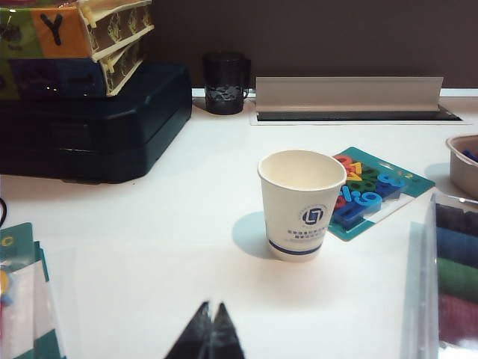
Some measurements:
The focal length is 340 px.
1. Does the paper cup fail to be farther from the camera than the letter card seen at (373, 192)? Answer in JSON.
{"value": "yes"}
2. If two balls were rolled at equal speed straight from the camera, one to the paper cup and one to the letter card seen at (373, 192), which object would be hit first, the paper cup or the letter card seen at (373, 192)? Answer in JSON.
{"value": "the paper cup"}
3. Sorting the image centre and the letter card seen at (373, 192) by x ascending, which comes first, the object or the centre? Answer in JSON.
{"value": "the centre"}
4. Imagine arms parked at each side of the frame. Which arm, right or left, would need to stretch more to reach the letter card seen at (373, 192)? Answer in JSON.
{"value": "left"}
